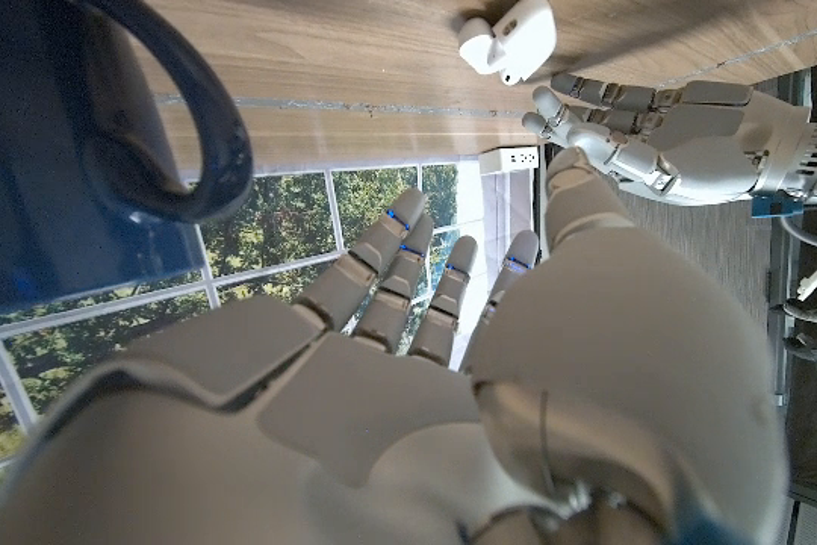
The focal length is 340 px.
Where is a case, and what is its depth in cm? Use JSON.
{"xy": [509, 37], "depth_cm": 19.2}
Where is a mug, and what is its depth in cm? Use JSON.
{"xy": [80, 137], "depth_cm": 9.4}
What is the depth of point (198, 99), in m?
0.086
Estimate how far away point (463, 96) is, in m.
0.347
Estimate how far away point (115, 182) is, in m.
0.096
